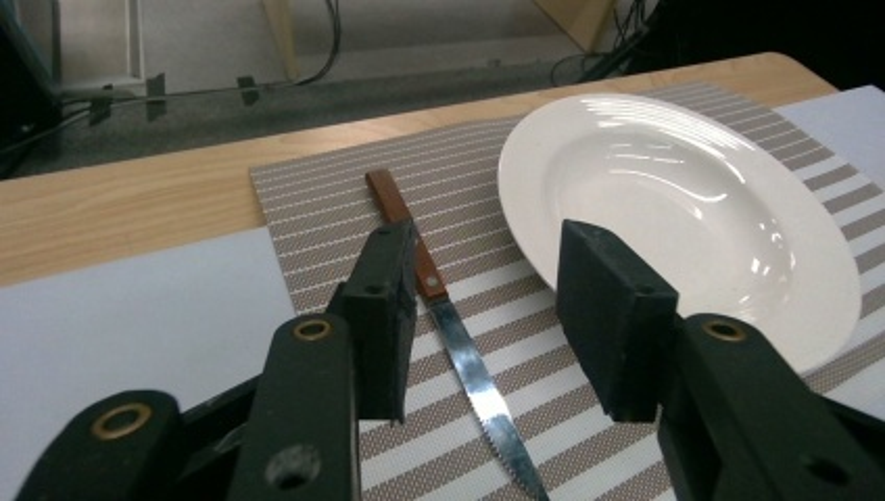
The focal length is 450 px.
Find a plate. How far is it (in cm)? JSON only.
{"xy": [618, 161], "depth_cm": 31.6}
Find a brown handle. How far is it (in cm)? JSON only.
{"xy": [383, 184], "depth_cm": 27.9}
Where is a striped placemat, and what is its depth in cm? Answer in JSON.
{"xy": [428, 460], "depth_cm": 19.9}
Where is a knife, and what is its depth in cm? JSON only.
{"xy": [487, 401], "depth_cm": 21.6}
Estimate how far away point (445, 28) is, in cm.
178.2
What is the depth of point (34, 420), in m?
0.188
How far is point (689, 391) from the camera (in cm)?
7.0
